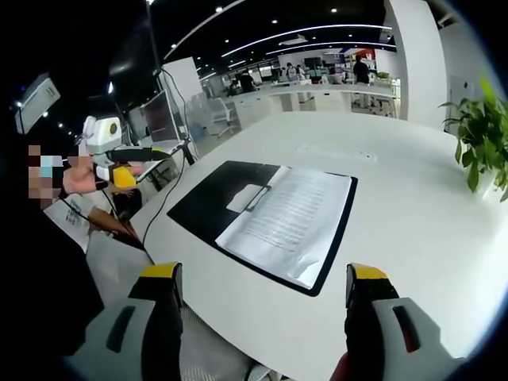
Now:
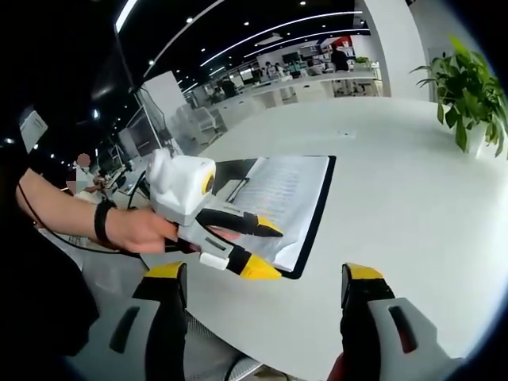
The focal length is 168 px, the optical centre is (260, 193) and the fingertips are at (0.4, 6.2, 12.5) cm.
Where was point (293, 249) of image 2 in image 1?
[314, 268]
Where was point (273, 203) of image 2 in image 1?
[296, 218]
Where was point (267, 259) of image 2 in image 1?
[290, 274]
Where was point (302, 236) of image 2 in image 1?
[323, 256]
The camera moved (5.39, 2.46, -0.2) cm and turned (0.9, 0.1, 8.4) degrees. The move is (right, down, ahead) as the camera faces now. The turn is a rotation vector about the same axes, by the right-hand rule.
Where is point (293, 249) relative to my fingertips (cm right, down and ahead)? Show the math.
Same point in image 1: (314, 268)
Lens distortion: too large to triangulate
Estimated depth ≈ 24.2 cm
Right of the camera ≈ 5.0 cm
Down from the camera ≈ 8.5 cm
From the fingertips = (right, down, depth) − fingertips = (5.0, 8.5, 24.2) − (0.4, 6.2, 12.5) = (4.6, 2.3, 11.7) cm
Is that point where the fingertips would close? no
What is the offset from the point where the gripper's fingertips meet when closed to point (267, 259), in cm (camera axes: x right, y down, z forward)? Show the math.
Same point in image 1: (290, 274)
Lens distortion: too large to triangulate
Estimated depth ≈ 23.9 cm
Right of the camera ≈ 1.1 cm
Down from the camera ≈ 9.8 cm
From the fingertips = (right, down, depth) − fingertips = (1.1, 9.8, 23.9) − (0.4, 6.2, 12.5) = (0.7, 3.6, 11.4) cm
Is that point where the fingertips would close? no
